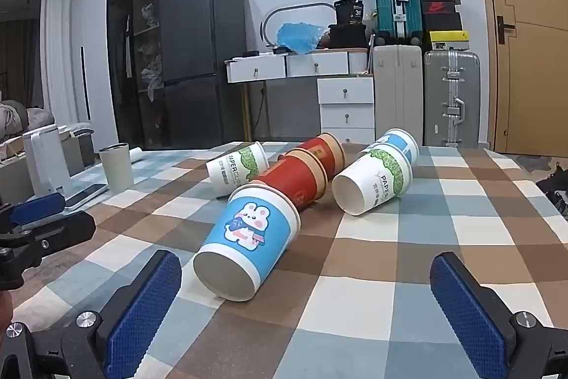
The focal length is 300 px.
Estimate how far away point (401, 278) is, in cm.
25.0
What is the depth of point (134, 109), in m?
3.030
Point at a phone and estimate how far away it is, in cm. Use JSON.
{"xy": [93, 189], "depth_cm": 88.7}
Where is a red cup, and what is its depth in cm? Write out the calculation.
Location: (298, 174)
Edge pixels: (278, 161), (310, 202)
Size in the image = √((310 − 278)² + (202 − 161)²) = 52 px
True size ≈ 6.7 cm
Depth = focal length × true size / size in the image = 300 × 6.7 / 52 = 38.7 cm
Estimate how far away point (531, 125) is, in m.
2.022
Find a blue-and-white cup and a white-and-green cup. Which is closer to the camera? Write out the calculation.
Blue-and-white cup: pixel (257, 225), depth ≈ 23.7 cm
White-and-green cup: pixel (380, 174), depth ≈ 36.5 cm
Depths: 23.7 < 36.5
Answer: blue-and-white cup
